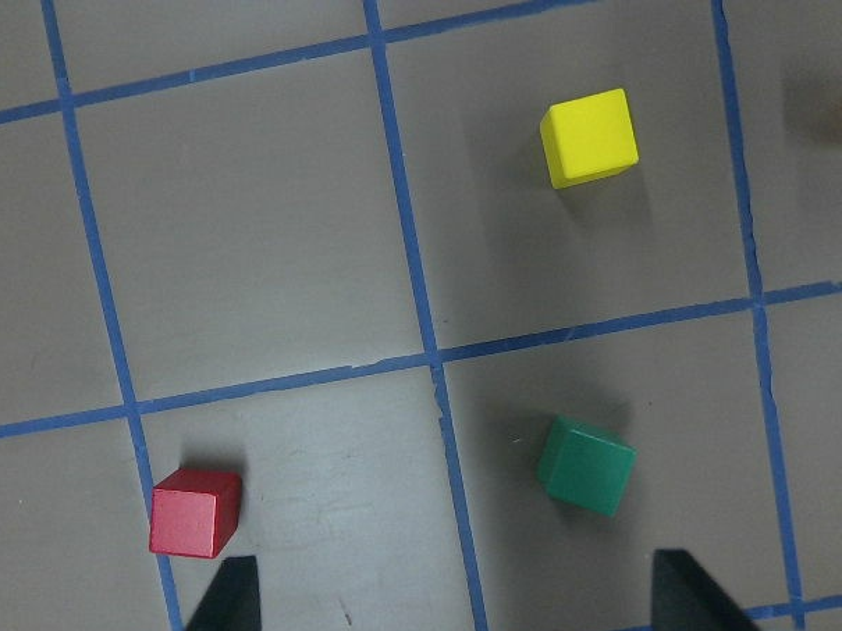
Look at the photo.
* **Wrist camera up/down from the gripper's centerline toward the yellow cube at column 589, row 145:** Up.
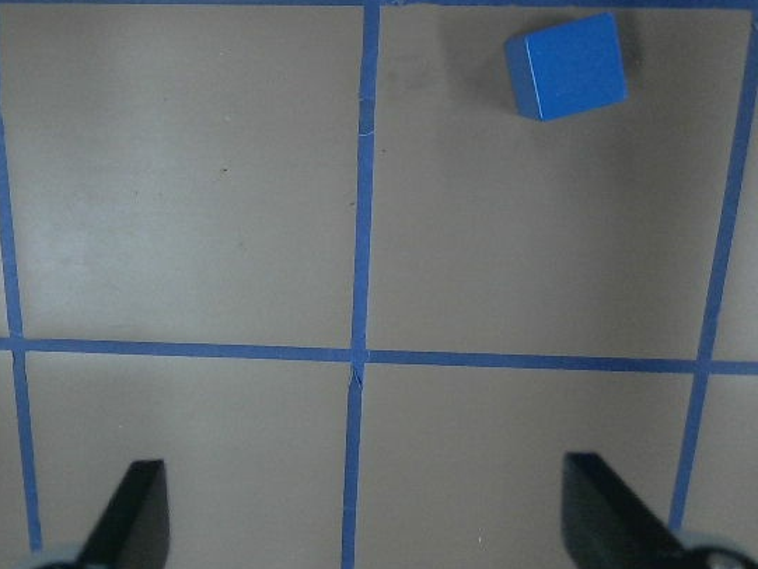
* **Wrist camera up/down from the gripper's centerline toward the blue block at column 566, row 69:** Up.
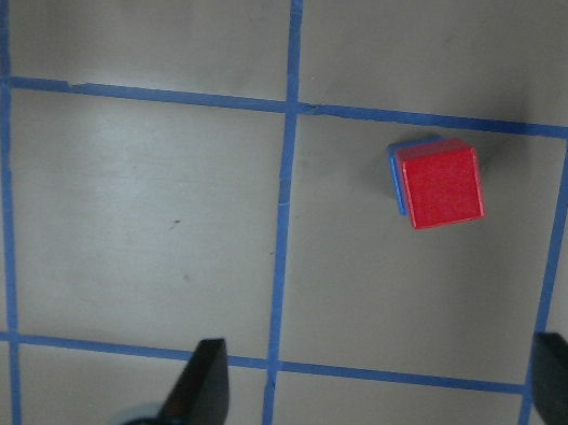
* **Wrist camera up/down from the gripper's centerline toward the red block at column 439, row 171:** Up.
